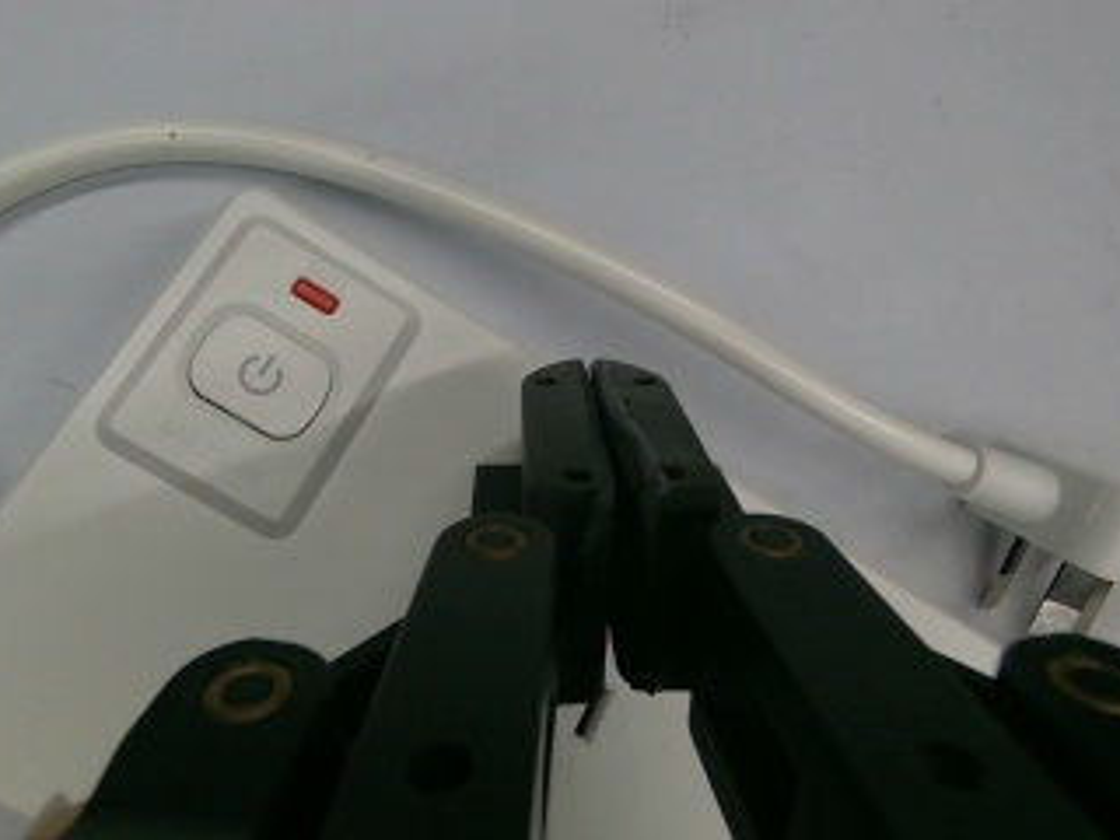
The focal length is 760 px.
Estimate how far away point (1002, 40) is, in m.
0.19
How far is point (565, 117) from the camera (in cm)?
15.3
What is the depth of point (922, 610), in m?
0.11
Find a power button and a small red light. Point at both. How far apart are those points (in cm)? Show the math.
Power button: pixel (260, 376), depth ~ 10.4 cm
Small red light: pixel (309, 292), depth ~ 10.8 cm
Offset across the image ~ 1.3 cm
Depth offset = 10.8 - 10.4 = 0.4 cm
Straight-line distance = sqrt(offset across the image**2 + depth offset**2) = sqrt(1.3**2 + 0.4**2) = 1.4 cm
